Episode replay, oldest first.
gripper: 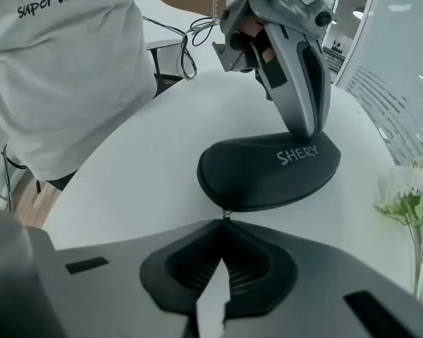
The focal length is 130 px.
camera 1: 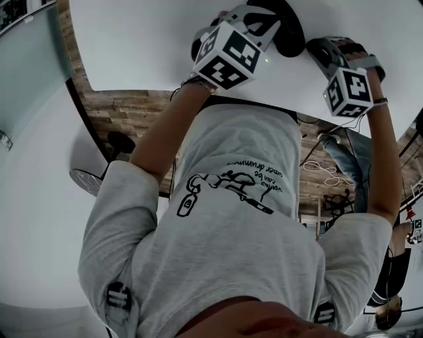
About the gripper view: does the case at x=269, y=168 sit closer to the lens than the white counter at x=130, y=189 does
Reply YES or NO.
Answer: YES
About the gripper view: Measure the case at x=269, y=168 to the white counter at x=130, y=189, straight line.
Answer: 0.167 m
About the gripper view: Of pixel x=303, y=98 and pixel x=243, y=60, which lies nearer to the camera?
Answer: pixel x=303, y=98
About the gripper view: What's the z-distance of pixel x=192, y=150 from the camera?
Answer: 0.181 m
